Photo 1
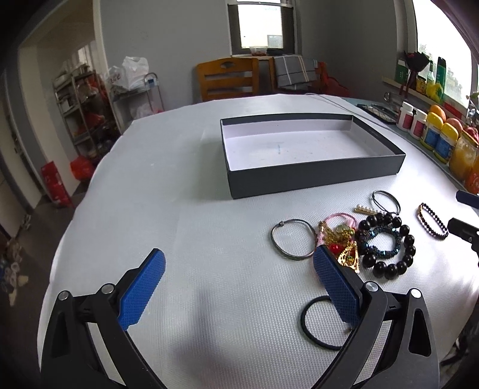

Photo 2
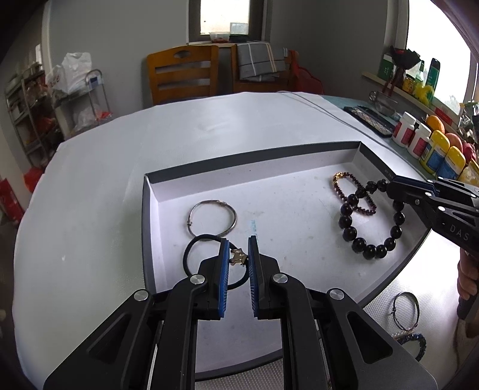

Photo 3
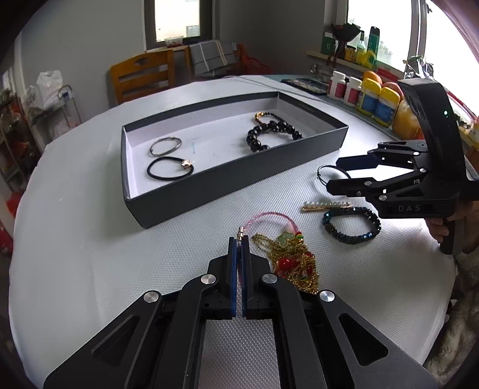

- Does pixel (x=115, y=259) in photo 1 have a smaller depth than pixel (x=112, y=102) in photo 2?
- yes
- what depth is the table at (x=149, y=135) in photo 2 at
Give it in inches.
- approx. 11.4 inches
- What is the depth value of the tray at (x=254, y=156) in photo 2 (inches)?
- approx. 7.5 inches
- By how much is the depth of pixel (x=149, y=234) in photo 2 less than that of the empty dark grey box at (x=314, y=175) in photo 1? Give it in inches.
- 3.1 inches
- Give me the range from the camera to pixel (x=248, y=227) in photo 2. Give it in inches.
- approx. 6.7 inches
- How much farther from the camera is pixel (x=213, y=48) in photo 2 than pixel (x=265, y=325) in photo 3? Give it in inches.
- 25.9 inches
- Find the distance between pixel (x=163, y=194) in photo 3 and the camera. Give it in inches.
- approx. 5.4 inches
